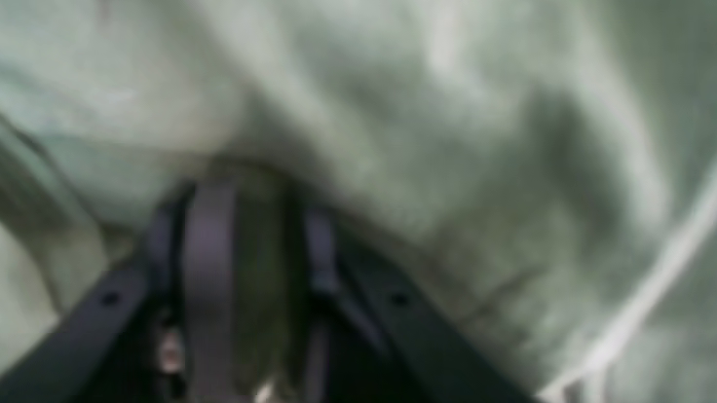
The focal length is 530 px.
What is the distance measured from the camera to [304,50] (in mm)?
100

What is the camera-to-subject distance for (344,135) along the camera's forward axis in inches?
4.12

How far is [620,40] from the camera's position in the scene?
0.100 m

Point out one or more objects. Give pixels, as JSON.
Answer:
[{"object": "T-shirt", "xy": [413, 72]}]

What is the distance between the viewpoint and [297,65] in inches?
3.98

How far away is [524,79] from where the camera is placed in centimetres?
10.2

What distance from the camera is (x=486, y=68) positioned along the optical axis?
3.99 inches

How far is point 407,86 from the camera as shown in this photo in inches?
4.02

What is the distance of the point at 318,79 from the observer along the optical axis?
102 mm

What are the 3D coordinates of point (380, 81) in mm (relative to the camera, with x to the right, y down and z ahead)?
(3, -22, 102)
